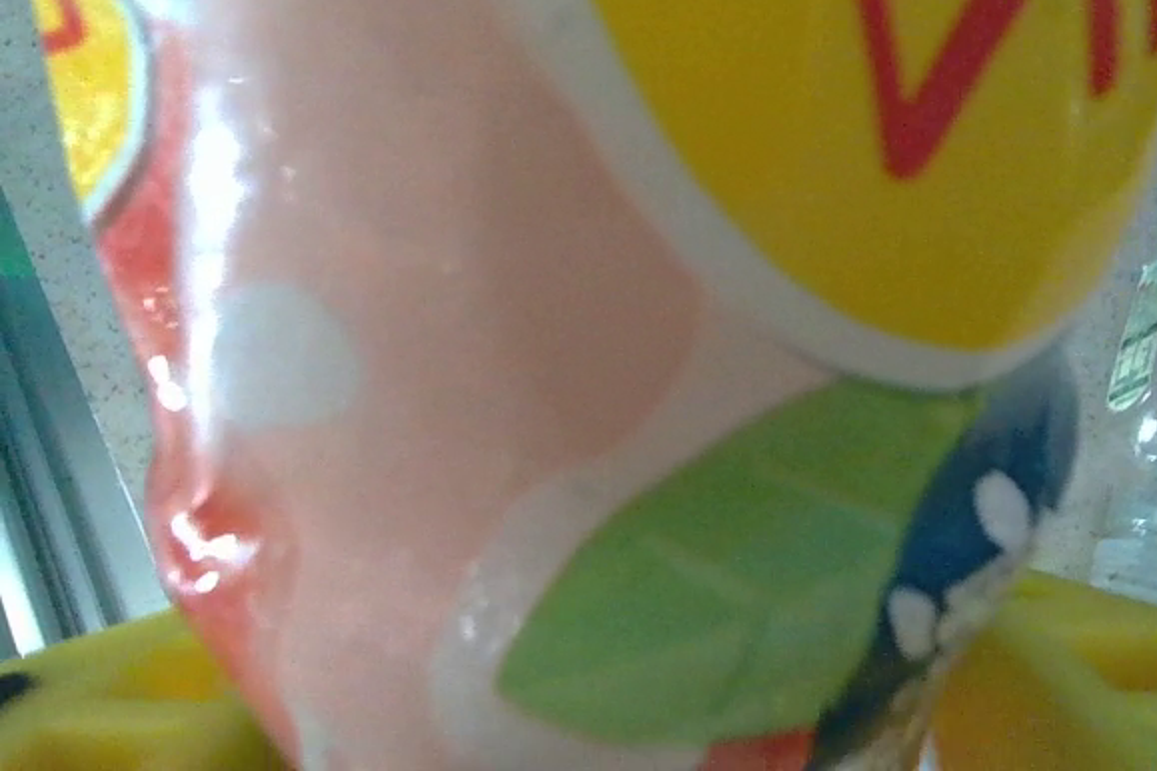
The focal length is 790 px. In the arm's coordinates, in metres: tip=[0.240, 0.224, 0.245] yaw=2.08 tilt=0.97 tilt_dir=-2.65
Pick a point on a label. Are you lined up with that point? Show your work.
Label: at (1140, 346)
Spot straight below the gripper: (654, 590)
Offset right in the image ~ 0.209 m
Offset up in the image ~ 0.125 m
Image right, in the arm's axes = (cos(yaw), sin(yaw)) = (cos(2.08), sin(2.08)) = (-0.487, 0.873)
Image up, in the arm's axes = (-sin(yaw), cos(yaw)) = (-0.873, -0.487)
Move = offset right * image right + offset up * image up = 0.209 * (-0.487, 0.873) + 0.125 * (-0.873, -0.487) = (-0.211, 0.122) m
Target = tip + move = (0.240, 0.224) + (-0.211, 0.122) = (0.029, 0.346) m
Length of the move = sqrt((-0.211)**2 + 0.122**2) = 0.244 m
Lined up (within 0.02 m)? 0.244 >= 0.02, so no
